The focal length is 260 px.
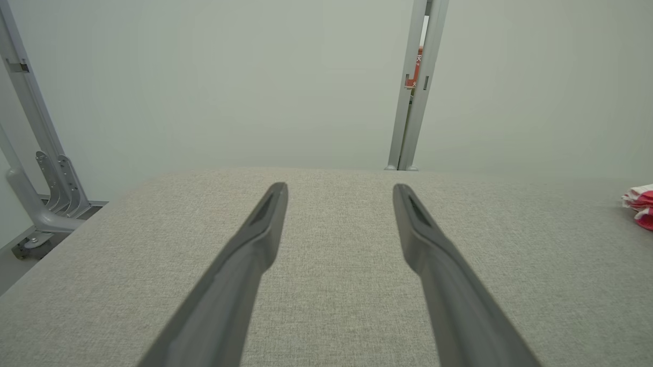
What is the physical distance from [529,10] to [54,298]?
3.185 feet

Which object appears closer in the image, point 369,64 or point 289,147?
point 369,64

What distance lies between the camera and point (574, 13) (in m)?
0.585

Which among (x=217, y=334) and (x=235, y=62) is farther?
(x=235, y=62)

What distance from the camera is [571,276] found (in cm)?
26.2

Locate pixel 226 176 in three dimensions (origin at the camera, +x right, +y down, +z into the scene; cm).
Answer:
(-16.6, -1.2, 43.4)

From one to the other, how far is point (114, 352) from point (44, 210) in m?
0.832

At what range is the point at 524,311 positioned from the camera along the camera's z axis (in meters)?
0.228

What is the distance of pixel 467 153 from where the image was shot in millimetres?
770

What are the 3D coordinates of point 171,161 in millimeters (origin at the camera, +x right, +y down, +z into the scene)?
(-461, -65, 780)

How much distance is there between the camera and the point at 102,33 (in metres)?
0.608

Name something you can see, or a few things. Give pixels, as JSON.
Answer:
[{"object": "caster", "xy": [37, 248]}]

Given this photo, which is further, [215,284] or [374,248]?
[374,248]

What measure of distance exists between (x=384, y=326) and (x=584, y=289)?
21.3 cm

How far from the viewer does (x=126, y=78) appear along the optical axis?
66.1 centimetres

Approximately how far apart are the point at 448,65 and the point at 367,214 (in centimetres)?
53.0

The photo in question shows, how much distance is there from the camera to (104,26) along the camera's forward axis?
1.971 ft

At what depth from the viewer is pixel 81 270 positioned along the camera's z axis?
261 millimetres
